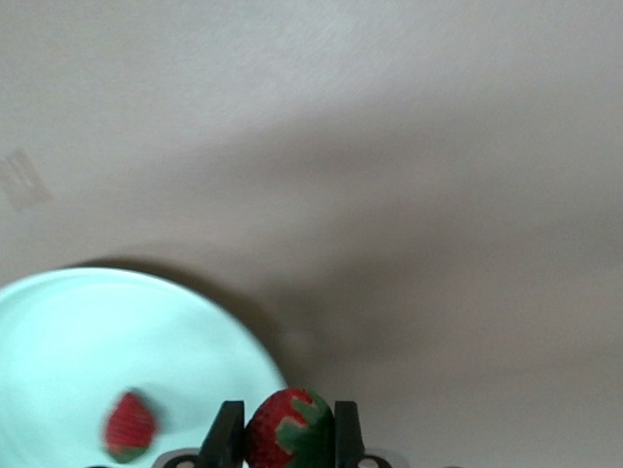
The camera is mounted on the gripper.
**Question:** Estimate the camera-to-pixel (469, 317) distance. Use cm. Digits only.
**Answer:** 26.8

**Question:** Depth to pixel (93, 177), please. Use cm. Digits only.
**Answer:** 24.9

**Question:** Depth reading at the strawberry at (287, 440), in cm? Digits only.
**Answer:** 14.1

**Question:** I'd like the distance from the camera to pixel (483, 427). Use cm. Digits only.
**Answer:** 28.9

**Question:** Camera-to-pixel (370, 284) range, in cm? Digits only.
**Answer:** 26.3

